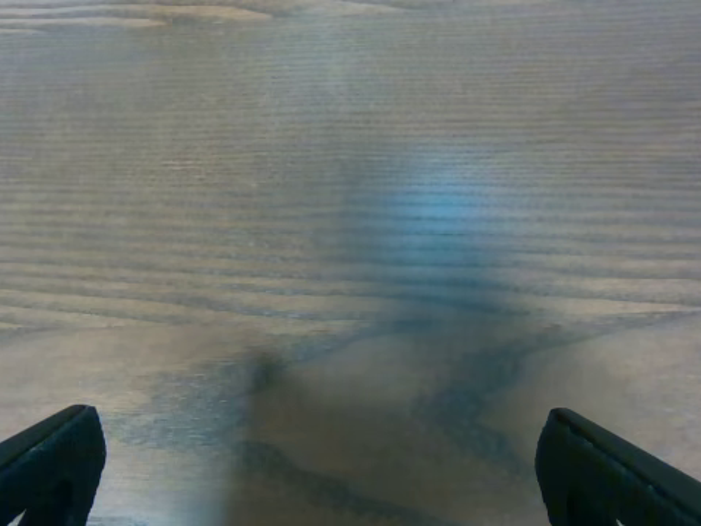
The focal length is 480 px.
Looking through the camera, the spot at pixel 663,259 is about 20 centimeters away.
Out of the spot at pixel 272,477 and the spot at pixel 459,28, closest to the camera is the spot at pixel 272,477.
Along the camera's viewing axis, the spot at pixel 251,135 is 23 centimeters out.
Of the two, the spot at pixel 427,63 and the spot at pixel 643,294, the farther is the spot at pixel 427,63.
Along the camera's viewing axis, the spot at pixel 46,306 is 19 centimeters out.
